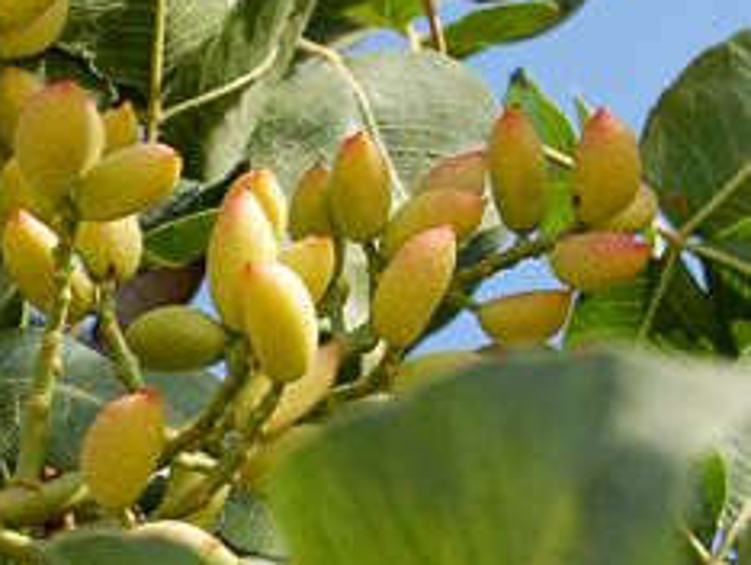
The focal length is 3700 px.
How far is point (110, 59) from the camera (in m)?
0.697
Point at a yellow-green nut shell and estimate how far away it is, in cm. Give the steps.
Position in the image: (239, 252)
Opposite edges: (223, 319), (251, 191)
Size in pixels = √((251 − 223)² + (319 − 191)²) = 131 px
Real size ≈ 2.1 cm
Depth = focal length × real size / size in pixels = 3700 × 2.1 / 131 = 59.3 cm
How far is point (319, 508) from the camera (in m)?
0.420
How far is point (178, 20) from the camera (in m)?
0.701
